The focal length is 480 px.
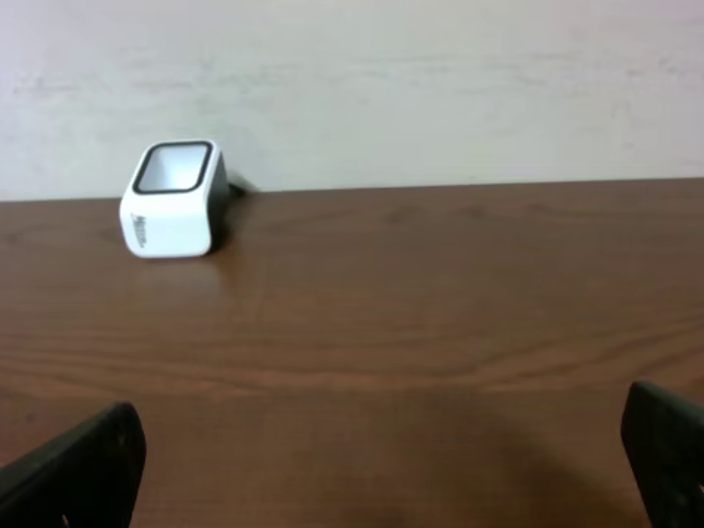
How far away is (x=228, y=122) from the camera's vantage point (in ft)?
1.822

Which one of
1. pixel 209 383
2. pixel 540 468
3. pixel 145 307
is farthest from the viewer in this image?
pixel 145 307

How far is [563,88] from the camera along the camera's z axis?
50.5cm

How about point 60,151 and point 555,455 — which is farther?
point 60,151

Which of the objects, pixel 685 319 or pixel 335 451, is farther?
pixel 685 319

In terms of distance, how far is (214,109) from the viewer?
54.8cm

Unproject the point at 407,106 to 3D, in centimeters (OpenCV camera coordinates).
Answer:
(6.2, -17.6, 52.9)

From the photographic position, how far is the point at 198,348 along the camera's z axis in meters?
0.364

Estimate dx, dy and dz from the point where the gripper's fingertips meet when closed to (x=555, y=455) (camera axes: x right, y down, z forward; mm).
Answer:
(108, 71, 162)

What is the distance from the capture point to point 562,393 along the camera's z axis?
0.292 metres

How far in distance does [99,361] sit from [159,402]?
0.252 feet

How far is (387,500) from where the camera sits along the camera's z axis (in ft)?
0.807

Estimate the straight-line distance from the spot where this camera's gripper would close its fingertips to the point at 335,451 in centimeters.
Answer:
19.4

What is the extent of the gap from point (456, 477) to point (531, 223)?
0.306 metres

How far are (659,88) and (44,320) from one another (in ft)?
2.118

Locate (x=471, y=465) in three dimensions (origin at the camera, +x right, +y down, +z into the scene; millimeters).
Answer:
(65, 110, 257)

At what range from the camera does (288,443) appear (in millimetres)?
282

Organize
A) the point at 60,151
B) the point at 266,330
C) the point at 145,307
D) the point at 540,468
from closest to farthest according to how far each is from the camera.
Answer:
the point at 540,468 → the point at 266,330 → the point at 145,307 → the point at 60,151

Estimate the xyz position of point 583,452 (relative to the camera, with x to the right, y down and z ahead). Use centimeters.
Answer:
(12.8, 10.4, 25.7)

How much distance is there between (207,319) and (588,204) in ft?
1.340

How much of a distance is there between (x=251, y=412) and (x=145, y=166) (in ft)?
1.010

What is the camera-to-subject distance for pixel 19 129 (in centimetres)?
58.0

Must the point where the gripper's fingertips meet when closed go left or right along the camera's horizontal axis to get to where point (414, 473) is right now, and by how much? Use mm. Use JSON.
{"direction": "right", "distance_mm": 30}

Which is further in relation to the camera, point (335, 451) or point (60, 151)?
point (60, 151)

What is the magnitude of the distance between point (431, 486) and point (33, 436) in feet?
0.818

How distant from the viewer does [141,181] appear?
1.566 ft

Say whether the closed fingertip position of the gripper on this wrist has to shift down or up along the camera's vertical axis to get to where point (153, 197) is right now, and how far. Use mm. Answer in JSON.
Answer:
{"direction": "up", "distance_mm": 98}
